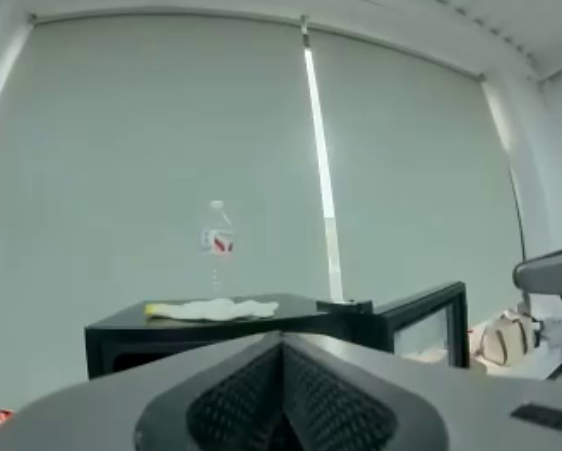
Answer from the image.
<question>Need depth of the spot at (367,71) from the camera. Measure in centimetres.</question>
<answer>roughly 150.0 cm</answer>
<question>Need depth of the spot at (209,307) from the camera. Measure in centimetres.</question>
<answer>roughly 42.1 cm</answer>
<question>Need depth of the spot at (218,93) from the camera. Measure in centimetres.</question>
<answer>roughly 122.2 cm</answer>
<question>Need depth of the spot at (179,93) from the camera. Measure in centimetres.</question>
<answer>roughly 117.1 cm</answer>
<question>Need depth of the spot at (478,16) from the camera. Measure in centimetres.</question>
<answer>roughly 150.4 cm</answer>
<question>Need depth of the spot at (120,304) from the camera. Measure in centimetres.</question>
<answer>roughly 96.6 cm</answer>
